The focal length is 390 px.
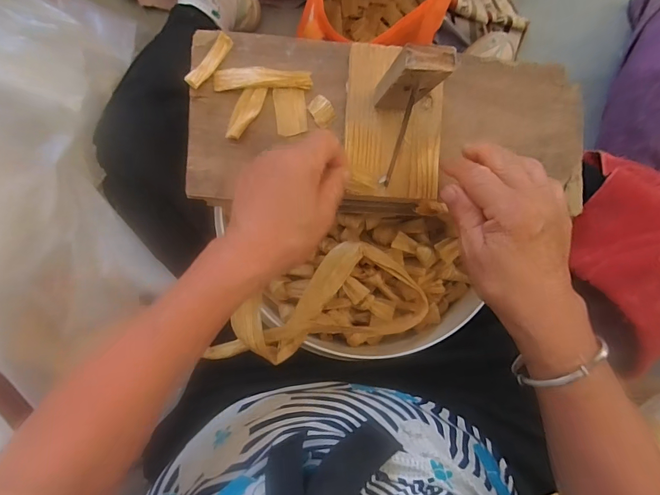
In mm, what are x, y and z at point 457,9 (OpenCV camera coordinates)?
(223, -417, 677)

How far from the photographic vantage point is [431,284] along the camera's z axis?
0.413 m

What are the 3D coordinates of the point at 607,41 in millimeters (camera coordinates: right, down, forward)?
(531, -393, 739)

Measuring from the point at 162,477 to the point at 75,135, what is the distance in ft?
1.059

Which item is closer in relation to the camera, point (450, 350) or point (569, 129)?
point (569, 129)

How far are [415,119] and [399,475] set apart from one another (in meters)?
0.295

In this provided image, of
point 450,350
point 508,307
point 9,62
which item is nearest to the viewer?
point 508,307

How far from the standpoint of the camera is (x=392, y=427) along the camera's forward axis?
0.306 m

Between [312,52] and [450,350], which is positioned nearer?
[312,52]

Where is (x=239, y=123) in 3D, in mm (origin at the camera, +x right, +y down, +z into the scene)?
(-82, -113, 351)

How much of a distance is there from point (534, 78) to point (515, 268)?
23.7 cm

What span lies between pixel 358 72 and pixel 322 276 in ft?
0.630

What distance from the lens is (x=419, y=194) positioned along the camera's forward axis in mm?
350

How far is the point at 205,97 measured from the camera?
14.06 inches

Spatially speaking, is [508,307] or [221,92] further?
[221,92]

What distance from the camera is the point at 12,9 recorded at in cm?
38.0

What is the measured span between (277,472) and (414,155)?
27.8 cm

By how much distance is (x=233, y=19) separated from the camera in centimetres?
60.1

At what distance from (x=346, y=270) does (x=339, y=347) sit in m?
0.089

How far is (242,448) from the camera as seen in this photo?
1.000ft

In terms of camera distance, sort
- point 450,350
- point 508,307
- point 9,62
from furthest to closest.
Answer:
1. point 450,350
2. point 9,62
3. point 508,307

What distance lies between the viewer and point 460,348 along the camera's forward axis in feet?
1.495

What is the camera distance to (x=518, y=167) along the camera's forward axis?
0.292 metres
